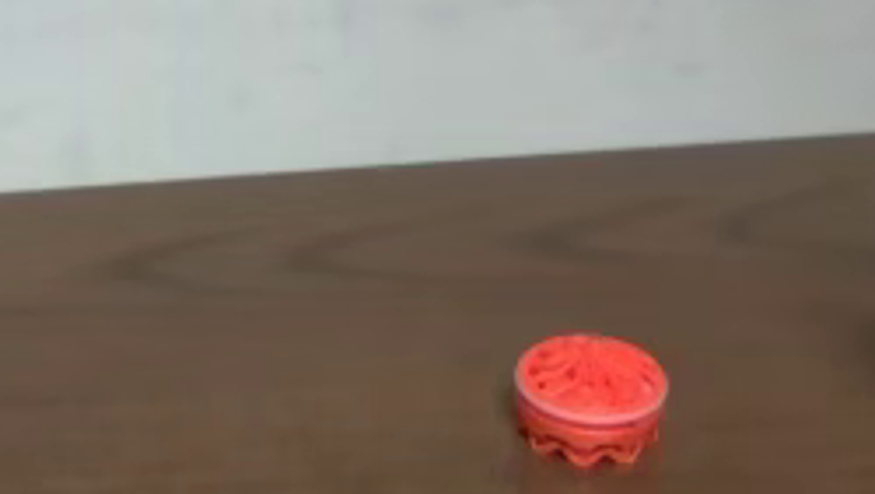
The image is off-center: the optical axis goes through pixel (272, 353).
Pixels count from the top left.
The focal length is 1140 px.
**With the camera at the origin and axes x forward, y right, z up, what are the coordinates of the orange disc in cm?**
(39.1, 10.8, -0.9)

